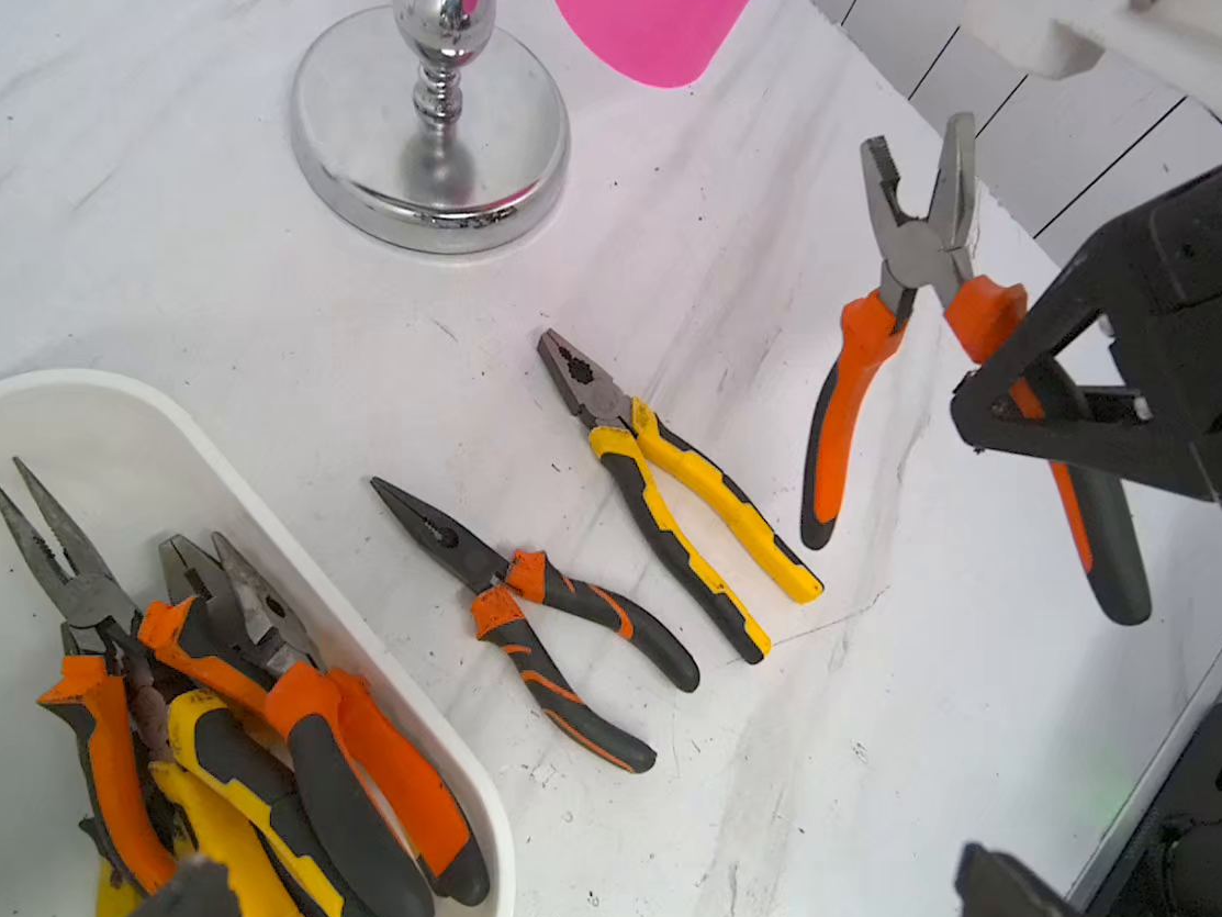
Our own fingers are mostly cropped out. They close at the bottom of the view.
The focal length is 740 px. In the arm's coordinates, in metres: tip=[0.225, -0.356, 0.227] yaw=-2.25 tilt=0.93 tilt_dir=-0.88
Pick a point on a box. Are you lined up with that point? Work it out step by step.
Box: at (126, 390)
Where the gripper would land if it went straight down: (456, 856)
Gap right in the picture ~ -0.121 m
Gap up in the picture ~ 0.135 m
Picture right, in the arm's axes = (cos(yaw), sin(yaw)) = (cos(-2.25), sin(-2.25)) = (-0.628, -0.778)
Picture up, in the arm's axes = (-sin(yaw), cos(yaw)) = (0.778, -0.628)
Move = gap right * picture right + gap up * picture up = -0.121 * (-0.628, -0.778) + 0.135 * (0.778, -0.628) = (0.181, 0.009) m
Goal = tip + move = (0.225, -0.356) + (0.181, 0.009) = (0.406, -0.347) m
Distance to move = sqrt(0.181**2 + 0.009**2) = 0.181 m
Lined up (within 0.02 m)? 0.181 >= 0.02, so no
